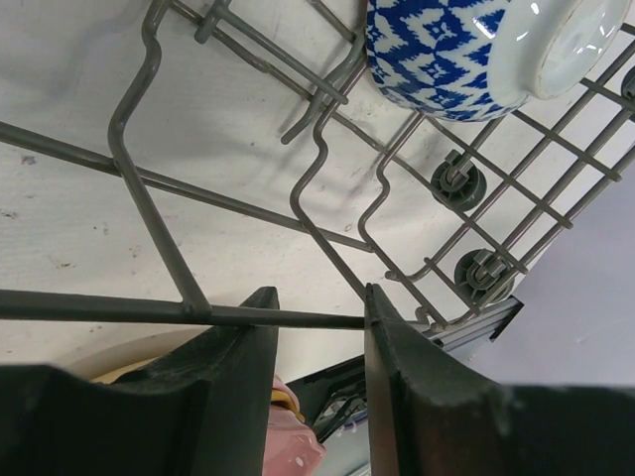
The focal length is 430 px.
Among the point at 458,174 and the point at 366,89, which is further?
the point at 458,174

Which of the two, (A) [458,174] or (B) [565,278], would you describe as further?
(B) [565,278]

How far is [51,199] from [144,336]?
0.100 metres

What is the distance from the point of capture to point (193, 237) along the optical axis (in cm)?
20.4

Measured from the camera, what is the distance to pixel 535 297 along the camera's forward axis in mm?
661

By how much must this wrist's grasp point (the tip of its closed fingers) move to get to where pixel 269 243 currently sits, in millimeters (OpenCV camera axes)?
(-27, -16, 88)

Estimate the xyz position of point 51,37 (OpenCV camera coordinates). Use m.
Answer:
(-0.075, -0.057, 0.124)

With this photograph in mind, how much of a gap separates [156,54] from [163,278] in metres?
0.108

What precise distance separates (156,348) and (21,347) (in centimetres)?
6.6

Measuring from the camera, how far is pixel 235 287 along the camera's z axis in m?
0.247

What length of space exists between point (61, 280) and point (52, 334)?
0.034 m

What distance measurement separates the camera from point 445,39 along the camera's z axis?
5.44 inches

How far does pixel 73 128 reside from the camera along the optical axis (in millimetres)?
143

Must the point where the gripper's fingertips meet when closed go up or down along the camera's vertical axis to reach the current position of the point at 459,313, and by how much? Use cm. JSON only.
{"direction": "down", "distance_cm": 7.7}

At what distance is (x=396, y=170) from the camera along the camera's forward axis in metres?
0.257

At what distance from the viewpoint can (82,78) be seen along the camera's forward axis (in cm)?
13.5

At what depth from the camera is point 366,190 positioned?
254 millimetres

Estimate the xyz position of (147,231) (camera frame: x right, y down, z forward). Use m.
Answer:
(-0.073, -0.003, 0.187)

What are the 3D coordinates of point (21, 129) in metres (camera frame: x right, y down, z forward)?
(-0.091, -0.034, 0.135)

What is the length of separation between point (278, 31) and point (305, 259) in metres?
0.140

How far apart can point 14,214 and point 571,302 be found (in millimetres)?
682

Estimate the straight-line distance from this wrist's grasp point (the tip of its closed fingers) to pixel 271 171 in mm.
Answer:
77

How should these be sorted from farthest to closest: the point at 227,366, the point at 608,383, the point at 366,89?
the point at 608,383
the point at 366,89
the point at 227,366

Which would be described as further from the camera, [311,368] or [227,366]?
[311,368]

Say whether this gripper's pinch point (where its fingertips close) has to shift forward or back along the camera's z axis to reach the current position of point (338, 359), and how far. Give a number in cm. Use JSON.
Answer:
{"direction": "back", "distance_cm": 6.7}

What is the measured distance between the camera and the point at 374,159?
239 mm

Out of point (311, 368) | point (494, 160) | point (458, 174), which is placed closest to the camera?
point (311, 368)
